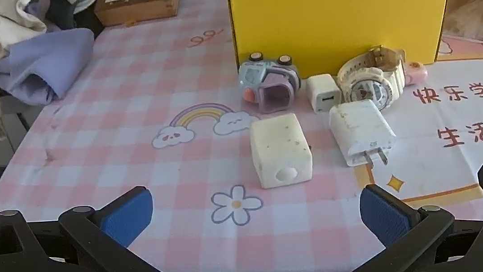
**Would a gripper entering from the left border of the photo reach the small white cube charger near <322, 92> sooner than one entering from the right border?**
no

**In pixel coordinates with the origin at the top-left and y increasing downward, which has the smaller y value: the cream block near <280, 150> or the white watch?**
the white watch

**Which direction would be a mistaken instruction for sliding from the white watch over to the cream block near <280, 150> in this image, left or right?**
right

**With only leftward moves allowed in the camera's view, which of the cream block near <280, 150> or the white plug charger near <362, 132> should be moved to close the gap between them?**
the white plug charger

